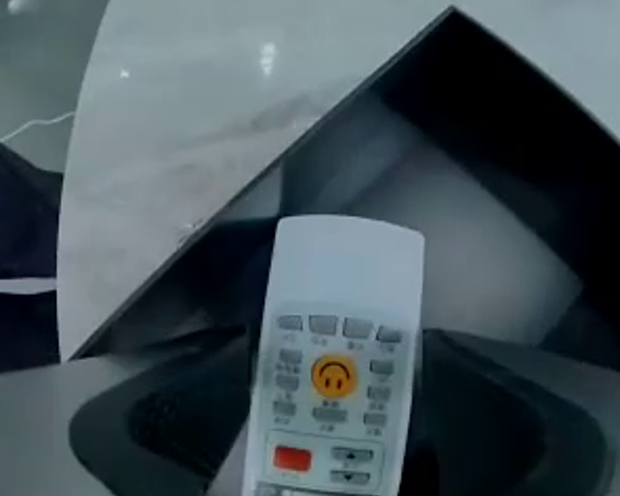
Give me the depth of the spot at pixel <286, 97>. Answer: Somewhere near 0.509 m.
What depth does the camera see the spot at pixel <272, 72> at? Answer: I'd say 0.514 m.
The spot at pixel <91, 137> is how far from the camera? Answer: Its depth is about 0.555 m.
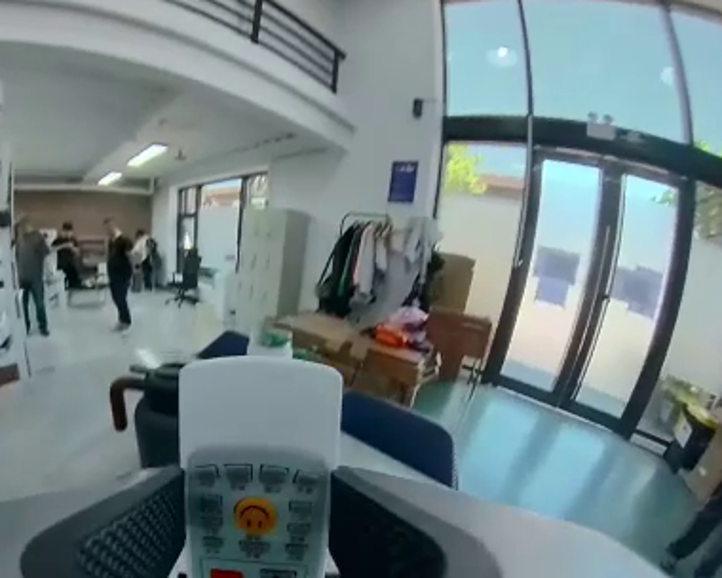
Give me the depth of the spot at pixel <149, 151>. Answer: Somewhere near 2.770 m.
What depth does the camera see the spot at pixel <466, 343> at? Answer: I'd say 2.645 m.
The spot at pixel <154, 90> is how far from the camera? Answer: Its depth is about 2.033 m.
